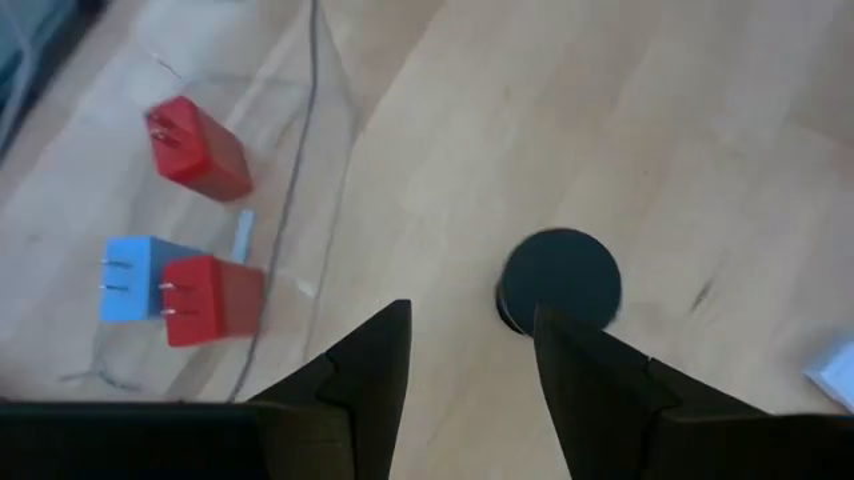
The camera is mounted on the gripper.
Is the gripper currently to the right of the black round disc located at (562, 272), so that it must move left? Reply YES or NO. NO.
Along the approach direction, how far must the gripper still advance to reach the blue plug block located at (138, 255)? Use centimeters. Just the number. 11.8
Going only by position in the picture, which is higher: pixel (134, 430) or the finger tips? The finger tips.
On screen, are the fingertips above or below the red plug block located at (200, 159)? Below.
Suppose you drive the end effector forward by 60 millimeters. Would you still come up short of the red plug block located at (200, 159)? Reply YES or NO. YES.
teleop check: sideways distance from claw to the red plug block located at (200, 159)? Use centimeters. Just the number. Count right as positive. -13.9
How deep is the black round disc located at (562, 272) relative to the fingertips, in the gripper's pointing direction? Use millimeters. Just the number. 59
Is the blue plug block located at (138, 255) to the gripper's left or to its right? left
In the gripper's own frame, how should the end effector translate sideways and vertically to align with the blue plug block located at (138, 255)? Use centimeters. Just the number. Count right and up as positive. [-16.9, -2.9]
